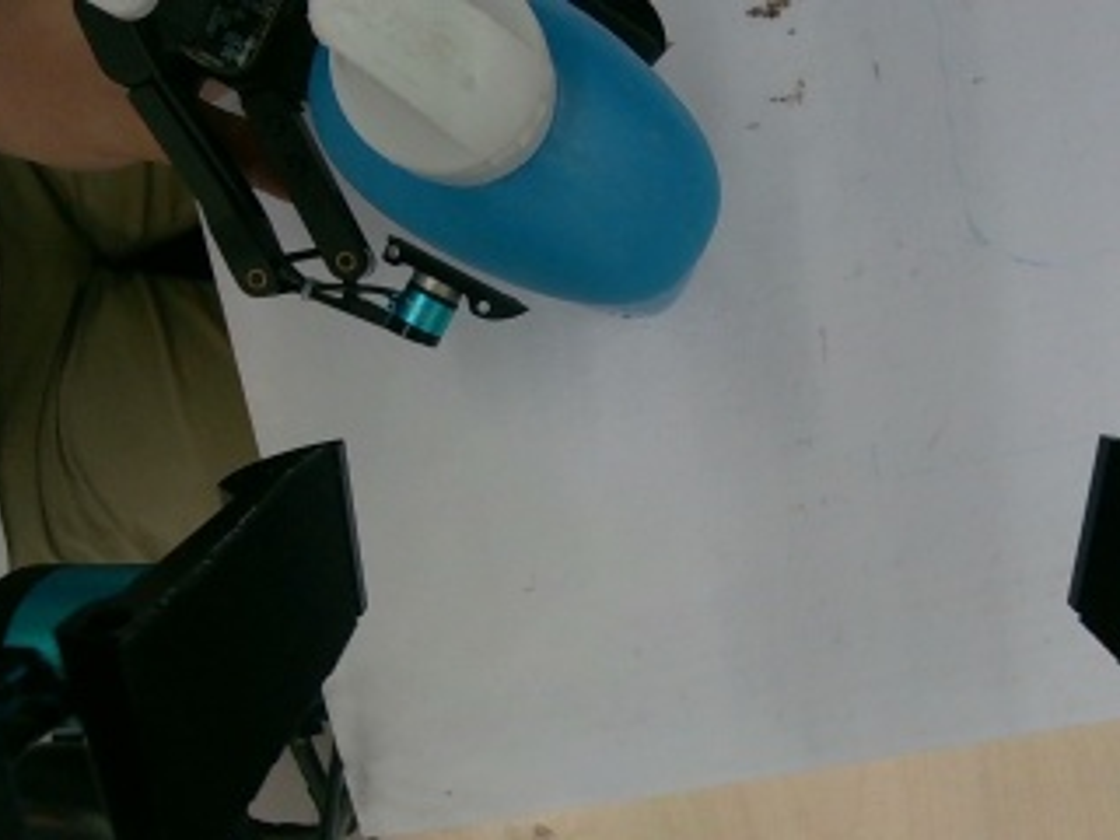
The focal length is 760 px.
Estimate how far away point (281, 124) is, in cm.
18.7
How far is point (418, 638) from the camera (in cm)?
32.5
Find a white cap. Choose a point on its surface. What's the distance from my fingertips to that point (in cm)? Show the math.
Where the fingertips would meet: pixel (692, 463), depth ≈ 11.2 cm
White cap: pixel (439, 61), depth ≈ 10.8 cm
Forward = object depth − fingertip depth = 10.8 − 11.2 = -0.4 cm
Right of the fingertips ≈ -3.6 cm
Down from the fingertips ≈ -5.7 cm
Distance = √(forward² + right² + down²) = √((-0.4)² + (-3.6)² + (-5.7)²) = 6.8 cm
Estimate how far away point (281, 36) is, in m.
0.18
